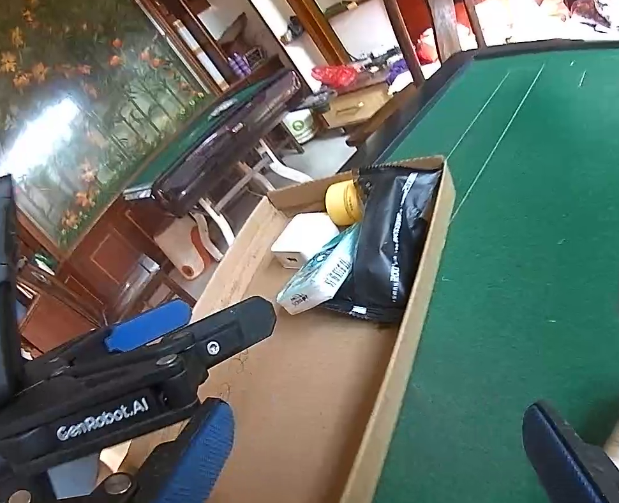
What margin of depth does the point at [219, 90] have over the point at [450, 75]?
2.57 meters
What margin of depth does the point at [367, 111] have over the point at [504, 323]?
2.16 meters
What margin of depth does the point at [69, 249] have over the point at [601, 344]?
2.26 meters
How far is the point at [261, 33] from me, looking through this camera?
2.86 meters
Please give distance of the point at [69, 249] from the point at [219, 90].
1.73 meters
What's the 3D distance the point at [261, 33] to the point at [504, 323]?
3.27 meters
